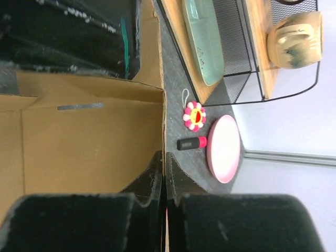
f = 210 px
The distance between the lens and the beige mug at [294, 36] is 35.4 cm.
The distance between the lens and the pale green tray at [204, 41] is 49.8 cm.
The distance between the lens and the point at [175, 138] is 45.2 cm.
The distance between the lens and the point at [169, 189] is 8.0 cm.
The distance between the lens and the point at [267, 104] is 66.7 cm.
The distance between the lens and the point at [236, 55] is 58.7 cm.
